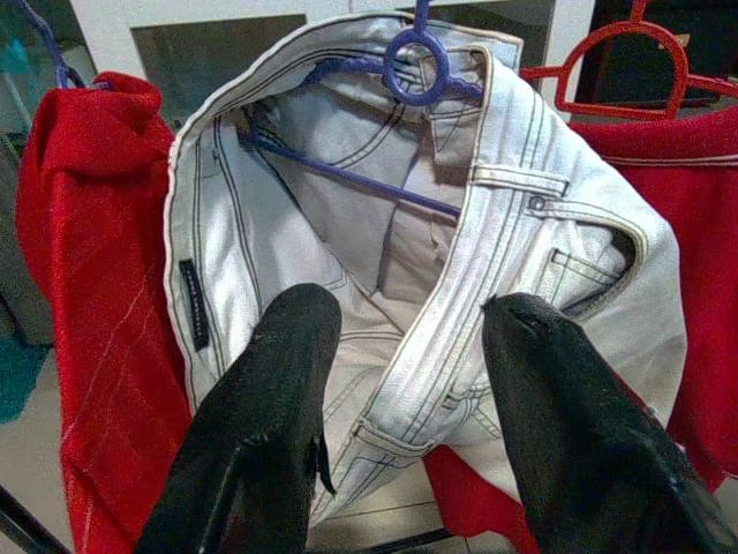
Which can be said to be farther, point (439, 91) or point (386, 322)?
point (386, 322)

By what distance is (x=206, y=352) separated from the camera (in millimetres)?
290

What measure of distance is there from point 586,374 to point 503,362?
0.02 metres

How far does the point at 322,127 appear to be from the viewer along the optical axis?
1.123ft

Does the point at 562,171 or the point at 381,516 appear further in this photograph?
the point at 381,516

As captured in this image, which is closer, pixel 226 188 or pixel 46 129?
pixel 46 129

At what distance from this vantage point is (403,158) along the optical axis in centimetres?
32.4

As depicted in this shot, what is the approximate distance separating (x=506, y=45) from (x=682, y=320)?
7.55 inches

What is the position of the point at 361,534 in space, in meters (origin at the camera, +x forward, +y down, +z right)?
(0.814, 0.449, -0.013)

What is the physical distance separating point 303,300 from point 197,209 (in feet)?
0.72

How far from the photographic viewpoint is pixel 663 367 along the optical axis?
0.961 ft

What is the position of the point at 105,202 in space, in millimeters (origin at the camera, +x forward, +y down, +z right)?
(241, -41, -138)

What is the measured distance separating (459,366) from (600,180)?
12.4 cm

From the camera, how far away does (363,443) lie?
0.25m

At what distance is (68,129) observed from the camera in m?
0.22

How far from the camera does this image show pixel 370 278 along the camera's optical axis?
40.1cm

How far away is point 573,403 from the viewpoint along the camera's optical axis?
0.215 feet

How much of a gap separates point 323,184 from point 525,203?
177 mm

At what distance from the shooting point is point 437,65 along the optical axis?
10.21 inches

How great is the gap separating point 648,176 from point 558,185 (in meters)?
0.11

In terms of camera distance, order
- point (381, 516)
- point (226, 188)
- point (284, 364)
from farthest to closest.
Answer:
1. point (381, 516)
2. point (226, 188)
3. point (284, 364)

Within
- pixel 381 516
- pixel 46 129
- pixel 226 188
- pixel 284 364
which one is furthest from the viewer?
pixel 381 516

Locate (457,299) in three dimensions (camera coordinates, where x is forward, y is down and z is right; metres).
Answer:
(0.245, 0.010, 0.047)
